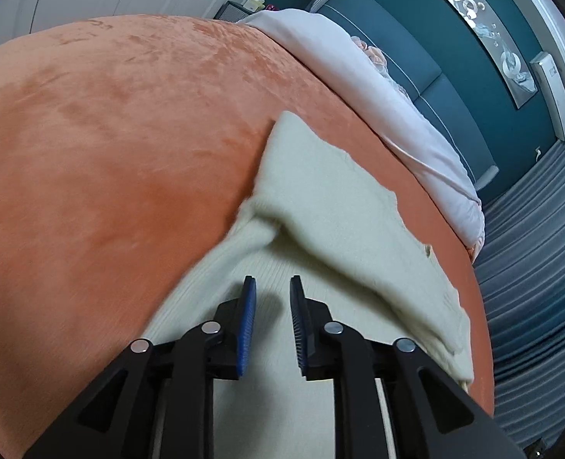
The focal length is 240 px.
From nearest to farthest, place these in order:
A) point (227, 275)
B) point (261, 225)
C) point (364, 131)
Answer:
point (227, 275) < point (261, 225) < point (364, 131)

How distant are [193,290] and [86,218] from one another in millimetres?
66

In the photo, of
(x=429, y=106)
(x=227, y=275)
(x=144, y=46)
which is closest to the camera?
(x=227, y=275)

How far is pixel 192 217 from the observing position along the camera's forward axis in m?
0.132

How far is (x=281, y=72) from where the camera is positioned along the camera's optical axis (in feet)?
1.361

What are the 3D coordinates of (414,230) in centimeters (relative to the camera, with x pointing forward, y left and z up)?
(42.6, -26.7, -0.3)

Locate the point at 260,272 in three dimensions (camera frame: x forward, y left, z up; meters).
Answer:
(0.140, 0.013, -0.026)

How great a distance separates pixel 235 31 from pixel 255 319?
60.9cm

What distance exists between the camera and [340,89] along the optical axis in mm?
648

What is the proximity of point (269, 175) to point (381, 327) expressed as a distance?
0.161m

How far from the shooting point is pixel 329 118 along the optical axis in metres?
0.429

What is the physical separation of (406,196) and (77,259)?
61.0cm

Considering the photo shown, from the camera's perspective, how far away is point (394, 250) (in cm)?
24.0

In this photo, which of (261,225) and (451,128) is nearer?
(261,225)

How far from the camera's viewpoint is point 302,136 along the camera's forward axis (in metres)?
0.239

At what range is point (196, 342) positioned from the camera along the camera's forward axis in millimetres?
68

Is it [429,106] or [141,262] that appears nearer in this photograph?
[141,262]

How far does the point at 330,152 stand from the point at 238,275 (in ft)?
0.625

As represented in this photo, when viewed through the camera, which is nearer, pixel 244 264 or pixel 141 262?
pixel 141 262

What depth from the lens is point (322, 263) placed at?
17.4 cm

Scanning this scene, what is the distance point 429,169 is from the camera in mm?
782

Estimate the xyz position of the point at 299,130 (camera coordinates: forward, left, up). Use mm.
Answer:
(244, -20, 110)

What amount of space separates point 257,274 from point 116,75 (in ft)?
0.678
